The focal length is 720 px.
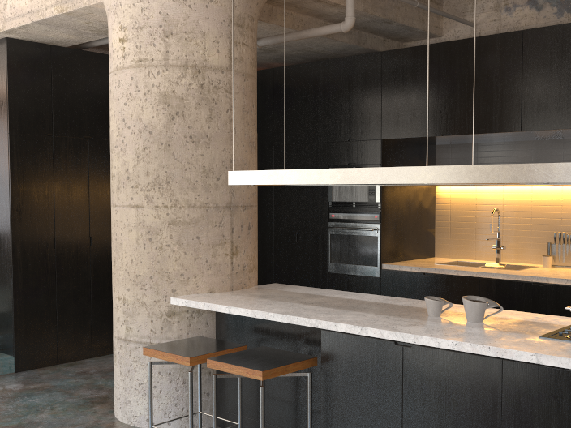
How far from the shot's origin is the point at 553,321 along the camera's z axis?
12.6 feet

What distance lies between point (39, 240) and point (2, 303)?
67cm

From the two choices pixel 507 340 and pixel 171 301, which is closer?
pixel 507 340

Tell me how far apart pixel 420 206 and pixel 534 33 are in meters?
2.25

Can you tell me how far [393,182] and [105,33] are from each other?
3.59 m

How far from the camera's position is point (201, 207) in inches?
196

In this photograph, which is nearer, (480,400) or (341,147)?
(480,400)

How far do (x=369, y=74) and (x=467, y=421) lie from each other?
14.5 feet

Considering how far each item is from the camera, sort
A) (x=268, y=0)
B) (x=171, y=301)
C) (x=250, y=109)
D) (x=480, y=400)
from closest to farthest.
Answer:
(x=480, y=400) → (x=171, y=301) → (x=250, y=109) → (x=268, y=0)

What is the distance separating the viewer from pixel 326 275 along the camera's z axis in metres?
7.51

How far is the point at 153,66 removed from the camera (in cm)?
495

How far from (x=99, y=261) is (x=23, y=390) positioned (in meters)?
1.59

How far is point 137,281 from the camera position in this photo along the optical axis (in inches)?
199

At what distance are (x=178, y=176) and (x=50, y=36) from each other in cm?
246

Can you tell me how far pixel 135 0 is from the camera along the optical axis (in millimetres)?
4972

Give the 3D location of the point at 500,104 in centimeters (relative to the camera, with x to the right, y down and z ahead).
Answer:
(185, -95, 612)

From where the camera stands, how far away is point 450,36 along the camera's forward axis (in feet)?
24.9

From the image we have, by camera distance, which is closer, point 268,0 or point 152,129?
point 152,129

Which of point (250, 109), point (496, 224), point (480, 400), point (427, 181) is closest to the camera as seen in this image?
point (480, 400)

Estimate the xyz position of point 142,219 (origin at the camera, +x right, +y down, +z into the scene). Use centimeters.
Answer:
(-98, 4, 501)

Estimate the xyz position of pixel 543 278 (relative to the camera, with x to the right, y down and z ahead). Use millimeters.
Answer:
(2165, 539, 5897)

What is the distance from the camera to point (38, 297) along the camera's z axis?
6829 mm

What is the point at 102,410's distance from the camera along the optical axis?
5.49m
